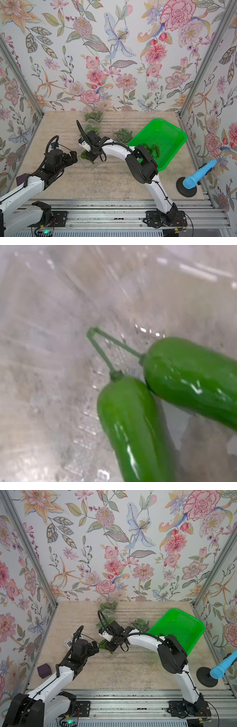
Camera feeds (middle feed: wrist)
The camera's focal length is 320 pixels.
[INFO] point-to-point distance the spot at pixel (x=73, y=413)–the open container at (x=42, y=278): 5.6 cm
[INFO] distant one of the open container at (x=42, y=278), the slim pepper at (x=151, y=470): The open container
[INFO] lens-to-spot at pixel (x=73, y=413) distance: 13.8 cm
